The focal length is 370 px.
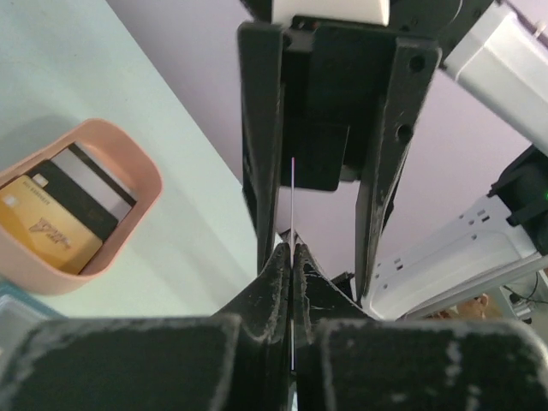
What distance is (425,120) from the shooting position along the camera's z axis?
645 mm

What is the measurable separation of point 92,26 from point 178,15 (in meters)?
0.170

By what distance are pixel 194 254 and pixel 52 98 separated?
23.2cm

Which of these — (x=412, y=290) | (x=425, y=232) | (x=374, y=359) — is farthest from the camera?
(x=425, y=232)

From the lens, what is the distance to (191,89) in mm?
702

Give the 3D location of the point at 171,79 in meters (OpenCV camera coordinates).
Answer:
(-0.190, -0.237, 0.701)

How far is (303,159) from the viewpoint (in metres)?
0.223

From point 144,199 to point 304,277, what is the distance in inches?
13.72

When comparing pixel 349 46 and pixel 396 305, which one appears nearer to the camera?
pixel 349 46

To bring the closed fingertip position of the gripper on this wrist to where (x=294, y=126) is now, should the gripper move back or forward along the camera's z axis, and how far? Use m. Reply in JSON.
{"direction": "forward", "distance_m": 0.060}

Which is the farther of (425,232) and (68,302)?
(425,232)

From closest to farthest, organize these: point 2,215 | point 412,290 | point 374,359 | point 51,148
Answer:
point 374,359, point 2,215, point 51,148, point 412,290

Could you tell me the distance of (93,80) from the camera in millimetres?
477

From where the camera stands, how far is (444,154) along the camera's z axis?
661mm

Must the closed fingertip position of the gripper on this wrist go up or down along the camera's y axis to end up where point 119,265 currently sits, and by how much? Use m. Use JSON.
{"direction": "down", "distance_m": 0.040}

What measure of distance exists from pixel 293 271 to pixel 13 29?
45.8cm

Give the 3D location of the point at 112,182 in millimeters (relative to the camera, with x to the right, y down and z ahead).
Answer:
(-172, -24, 403)

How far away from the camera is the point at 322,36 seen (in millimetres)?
176

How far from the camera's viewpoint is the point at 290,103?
0.659 feet

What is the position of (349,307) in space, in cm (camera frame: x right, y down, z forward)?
(1.7, 2.3, 8.2)

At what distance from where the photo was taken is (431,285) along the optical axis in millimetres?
398

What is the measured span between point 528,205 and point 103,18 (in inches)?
24.66

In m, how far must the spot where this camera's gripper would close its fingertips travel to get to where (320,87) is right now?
0.092

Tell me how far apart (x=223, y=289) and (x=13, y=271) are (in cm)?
25.6

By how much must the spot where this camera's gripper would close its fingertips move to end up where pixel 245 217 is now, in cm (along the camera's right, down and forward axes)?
(-5.6, 0.3, 48.6)

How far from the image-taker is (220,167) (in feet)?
2.143

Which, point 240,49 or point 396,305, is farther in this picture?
point 396,305
